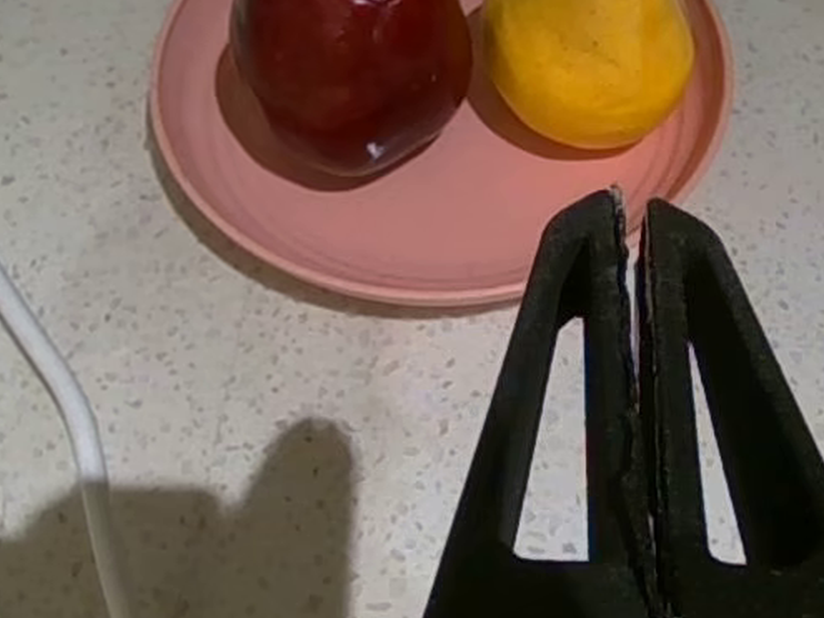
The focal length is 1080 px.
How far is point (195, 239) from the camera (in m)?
0.335
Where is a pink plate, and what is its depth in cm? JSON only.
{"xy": [441, 220], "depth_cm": 33.8}
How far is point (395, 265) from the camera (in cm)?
32.7
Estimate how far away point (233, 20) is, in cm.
30.7
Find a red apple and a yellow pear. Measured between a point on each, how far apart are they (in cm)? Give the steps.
Red apple: pixel (348, 27), depth: about 28.9 cm
Yellow pear: pixel (591, 24), depth: about 31.6 cm
Offset across the image: about 6.8 cm
Depth offset = 31.6 - 28.9 = 2.7 cm
Total distance = sqrt(offset across the image^2 + depth offset^2) = sqrt(6.8^2 + 2.7^2) = 7.3 cm
